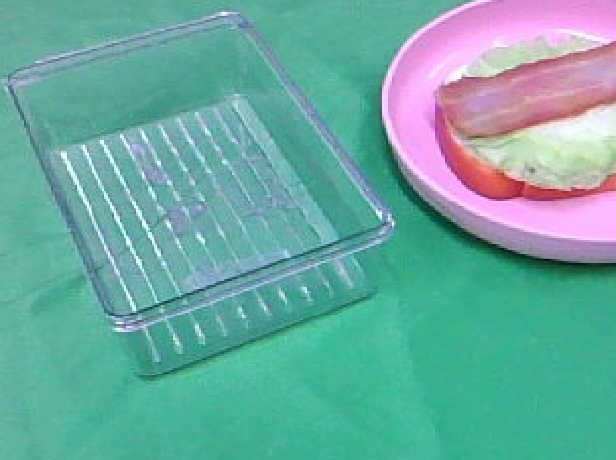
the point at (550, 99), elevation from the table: 3 cm.
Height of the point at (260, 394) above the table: 0 cm.
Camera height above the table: 36 cm.
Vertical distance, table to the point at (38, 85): 4 cm.
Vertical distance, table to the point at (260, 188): 0 cm.
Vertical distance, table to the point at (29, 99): 3 cm.
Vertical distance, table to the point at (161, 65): 3 cm.
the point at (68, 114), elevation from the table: 2 cm.
